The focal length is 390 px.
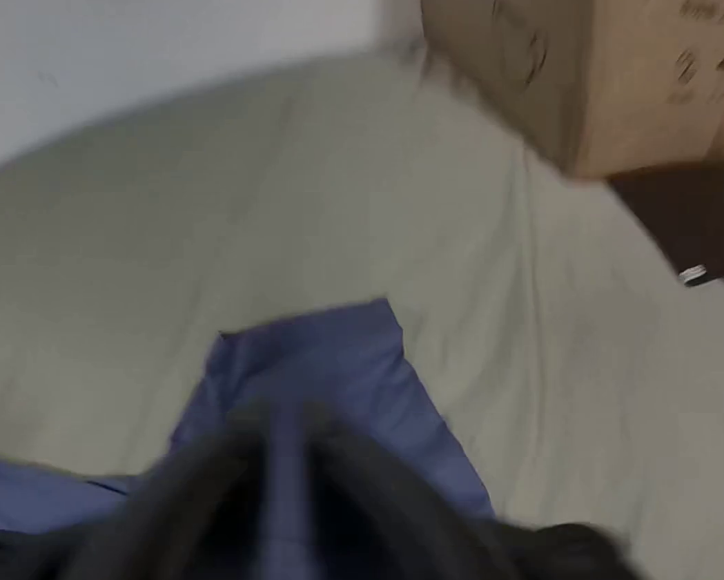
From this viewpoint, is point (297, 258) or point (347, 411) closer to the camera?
point (347, 411)

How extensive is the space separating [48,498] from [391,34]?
3.216 ft

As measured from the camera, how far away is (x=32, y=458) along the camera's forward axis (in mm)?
239

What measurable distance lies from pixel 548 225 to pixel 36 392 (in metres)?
0.524

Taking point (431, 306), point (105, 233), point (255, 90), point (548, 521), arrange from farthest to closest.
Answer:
point (255, 90)
point (105, 233)
point (431, 306)
point (548, 521)

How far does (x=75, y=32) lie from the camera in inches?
23.00

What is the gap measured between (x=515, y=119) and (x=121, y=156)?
645 millimetres

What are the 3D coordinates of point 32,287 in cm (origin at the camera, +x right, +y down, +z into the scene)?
(-41.1, 1.1, 37.7)

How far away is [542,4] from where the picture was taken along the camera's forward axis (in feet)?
1.055

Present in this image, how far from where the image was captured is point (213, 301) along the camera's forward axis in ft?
1.115

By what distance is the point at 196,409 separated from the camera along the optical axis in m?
0.272

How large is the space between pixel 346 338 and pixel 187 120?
1.841ft

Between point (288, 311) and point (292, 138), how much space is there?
304 mm

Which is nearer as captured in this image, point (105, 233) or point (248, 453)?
point (248, 453)

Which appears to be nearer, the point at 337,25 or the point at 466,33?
the point at 466,33

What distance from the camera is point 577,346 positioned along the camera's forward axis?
0.918ft

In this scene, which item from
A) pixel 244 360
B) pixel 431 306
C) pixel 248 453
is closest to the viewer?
pixel 248 453

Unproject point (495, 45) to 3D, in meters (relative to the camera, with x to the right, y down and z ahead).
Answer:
(0.206, -0.331, 0.467)

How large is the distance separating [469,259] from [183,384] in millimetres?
265

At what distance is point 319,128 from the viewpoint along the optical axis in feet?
1.729

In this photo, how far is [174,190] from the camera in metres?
0.469

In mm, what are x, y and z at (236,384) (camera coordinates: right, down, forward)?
(-92, 73, 283)

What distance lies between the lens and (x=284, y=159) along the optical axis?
0.485m
